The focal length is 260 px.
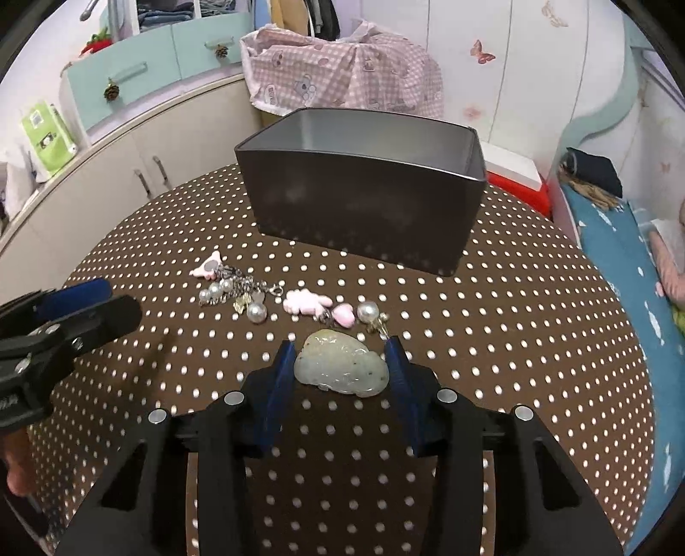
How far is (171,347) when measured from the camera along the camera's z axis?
0.133 meters

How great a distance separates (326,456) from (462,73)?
152.0 centimetres

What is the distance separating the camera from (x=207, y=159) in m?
0.764

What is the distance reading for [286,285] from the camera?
6.21 inches

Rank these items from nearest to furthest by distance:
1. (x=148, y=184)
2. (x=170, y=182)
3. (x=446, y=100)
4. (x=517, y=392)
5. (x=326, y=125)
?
(x=517, y=392) → (x=326, y=125) → (x=148, y=184) → (x=170, y=182) → (x=446, y=100)

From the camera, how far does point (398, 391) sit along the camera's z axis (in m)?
0.091

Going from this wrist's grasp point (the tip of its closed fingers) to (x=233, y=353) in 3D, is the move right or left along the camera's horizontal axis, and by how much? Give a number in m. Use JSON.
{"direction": "left", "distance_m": 0.057}

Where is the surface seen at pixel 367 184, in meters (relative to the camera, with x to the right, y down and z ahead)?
(0.016, -0.051, 0.126)

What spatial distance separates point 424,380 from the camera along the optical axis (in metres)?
0.086

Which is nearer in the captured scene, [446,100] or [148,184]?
[148,184]

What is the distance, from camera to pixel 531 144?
3.140 ft

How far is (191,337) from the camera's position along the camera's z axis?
13.7cm

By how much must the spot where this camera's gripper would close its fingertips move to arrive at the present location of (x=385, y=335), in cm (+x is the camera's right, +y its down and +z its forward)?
(2.4, -1.1, 0.3)

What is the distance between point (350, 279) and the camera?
6.22 inches

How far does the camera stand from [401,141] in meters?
0.183

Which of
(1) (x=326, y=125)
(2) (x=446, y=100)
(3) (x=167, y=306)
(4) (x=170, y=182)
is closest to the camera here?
(3) (x=167, y=306)

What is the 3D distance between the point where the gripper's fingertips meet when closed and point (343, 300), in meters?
0.034

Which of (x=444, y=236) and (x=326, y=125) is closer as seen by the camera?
(x=444, y=236)

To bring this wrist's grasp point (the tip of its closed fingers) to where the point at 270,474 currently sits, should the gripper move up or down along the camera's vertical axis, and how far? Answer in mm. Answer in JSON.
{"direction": "down", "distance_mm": 47}

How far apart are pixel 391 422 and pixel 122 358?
0.551ft

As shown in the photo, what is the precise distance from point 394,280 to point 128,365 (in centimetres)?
17.9

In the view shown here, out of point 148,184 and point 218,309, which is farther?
point 148,184

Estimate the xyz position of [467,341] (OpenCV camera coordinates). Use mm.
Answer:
(70, 30, 128)

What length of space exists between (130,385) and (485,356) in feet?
0.674

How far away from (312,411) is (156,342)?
10.7cm

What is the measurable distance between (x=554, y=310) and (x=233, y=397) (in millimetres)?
189

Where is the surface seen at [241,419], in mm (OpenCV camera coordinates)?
(-29, 41, 70)
